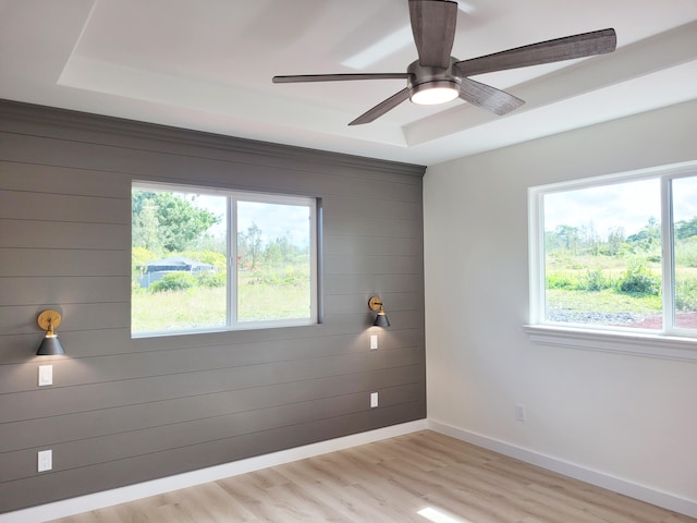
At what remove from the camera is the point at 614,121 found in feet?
11.1

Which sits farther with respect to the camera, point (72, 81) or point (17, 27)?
point (72, 81)

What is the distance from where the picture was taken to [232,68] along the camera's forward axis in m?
2.88

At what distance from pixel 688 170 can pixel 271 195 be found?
2.81 metres

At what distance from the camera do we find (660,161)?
124 inches

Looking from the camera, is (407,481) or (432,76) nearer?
(432,76)

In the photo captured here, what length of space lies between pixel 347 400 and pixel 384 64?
2.67m

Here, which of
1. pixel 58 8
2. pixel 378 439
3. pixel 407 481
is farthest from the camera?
pixel 378 439

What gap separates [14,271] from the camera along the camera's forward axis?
116 inches

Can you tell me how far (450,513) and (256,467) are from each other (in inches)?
57.1

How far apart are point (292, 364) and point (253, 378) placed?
13.3 inches

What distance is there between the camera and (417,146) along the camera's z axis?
4012 mm

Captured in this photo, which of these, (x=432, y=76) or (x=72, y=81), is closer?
(x=432, y=76)

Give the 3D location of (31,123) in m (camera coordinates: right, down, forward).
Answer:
(-1.85, -0.80, 3.01)

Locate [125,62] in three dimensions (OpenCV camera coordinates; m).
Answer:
(-1.20, -1.07, 2.79)

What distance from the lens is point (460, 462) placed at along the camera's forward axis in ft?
12.9

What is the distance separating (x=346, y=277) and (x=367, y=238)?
40cm

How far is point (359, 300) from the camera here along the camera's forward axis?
443 centimetres

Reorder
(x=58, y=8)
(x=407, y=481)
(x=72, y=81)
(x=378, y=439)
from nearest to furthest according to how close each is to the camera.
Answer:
(x=58, y=8) → (x=72, y=81) → (x=407, y=481) → (x=378, y=439)

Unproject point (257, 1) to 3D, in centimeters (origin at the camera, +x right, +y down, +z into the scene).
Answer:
(-38, -109, 217)

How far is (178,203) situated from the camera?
11.9ft

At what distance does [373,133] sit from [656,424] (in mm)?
2693

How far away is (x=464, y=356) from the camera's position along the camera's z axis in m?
4.46
